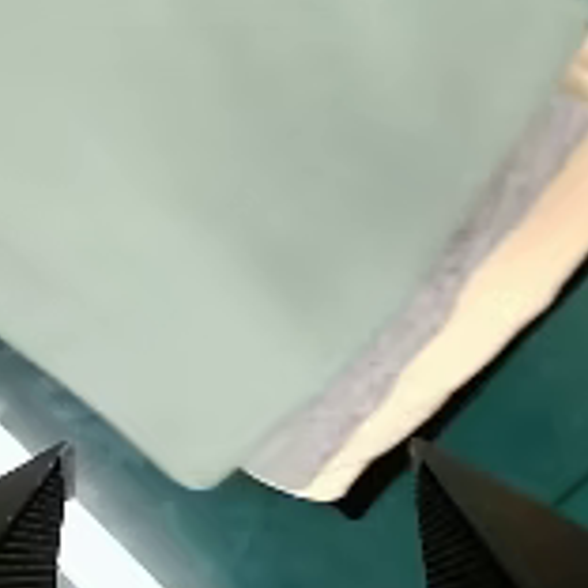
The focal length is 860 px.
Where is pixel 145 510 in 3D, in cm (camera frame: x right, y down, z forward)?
(-6.8, 10.0, 39.1)

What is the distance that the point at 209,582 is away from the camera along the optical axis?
39.6 centimetres

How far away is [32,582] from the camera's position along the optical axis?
141 mm

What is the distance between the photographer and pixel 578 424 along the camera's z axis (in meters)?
0.410

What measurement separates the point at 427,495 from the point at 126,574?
0.264 metres

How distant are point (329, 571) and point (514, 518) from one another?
0.282 meters

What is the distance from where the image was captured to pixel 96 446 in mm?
386

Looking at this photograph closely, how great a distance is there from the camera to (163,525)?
39.2 centimetres

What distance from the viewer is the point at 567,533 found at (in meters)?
0.129

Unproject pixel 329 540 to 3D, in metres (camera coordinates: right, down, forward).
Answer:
(0.016, 0.114, 0.397)

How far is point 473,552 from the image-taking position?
0.141 meters

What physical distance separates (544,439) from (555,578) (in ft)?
1.004

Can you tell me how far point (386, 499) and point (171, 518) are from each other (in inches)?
3.88

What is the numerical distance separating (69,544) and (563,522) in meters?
0.305

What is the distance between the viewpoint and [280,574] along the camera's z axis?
39.7 centimetres

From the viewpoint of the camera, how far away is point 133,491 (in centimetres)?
38.9

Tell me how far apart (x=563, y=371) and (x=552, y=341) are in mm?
15

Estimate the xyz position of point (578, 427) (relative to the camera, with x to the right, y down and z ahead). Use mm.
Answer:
(129, 62, 410)
